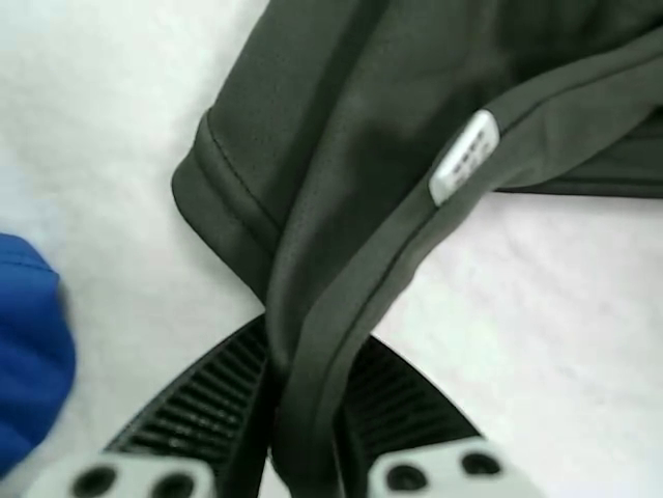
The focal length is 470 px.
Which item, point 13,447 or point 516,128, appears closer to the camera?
point 516,128

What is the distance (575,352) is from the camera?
130mm

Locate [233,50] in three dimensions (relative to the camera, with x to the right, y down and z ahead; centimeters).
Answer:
(-2.7, -5.5, 13.1)

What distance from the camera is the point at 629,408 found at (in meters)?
0.131

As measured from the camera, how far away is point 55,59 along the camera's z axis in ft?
0.451

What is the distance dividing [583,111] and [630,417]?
0.086 m

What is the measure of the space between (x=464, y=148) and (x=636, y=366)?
0.276 ft

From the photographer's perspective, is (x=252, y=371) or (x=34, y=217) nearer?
(x=252, y=371)

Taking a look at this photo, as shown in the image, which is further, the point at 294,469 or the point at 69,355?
the point at 69,355

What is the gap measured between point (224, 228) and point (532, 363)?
94mm

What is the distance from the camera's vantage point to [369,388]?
97 millimetres

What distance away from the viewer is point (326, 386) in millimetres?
100

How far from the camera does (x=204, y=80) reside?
13.3 centimetres

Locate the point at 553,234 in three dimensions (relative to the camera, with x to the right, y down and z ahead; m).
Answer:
(0.060, -0.004, 0.127)

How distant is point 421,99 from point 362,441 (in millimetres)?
81

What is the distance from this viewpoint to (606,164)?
4.53 inches

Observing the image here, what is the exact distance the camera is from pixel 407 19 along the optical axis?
0.110 m

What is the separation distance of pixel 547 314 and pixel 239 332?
0.084 meters

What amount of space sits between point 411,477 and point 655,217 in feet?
0.325

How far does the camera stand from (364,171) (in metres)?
0.119

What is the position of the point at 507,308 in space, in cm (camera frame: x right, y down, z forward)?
(4.9, 1.7, 13.1)
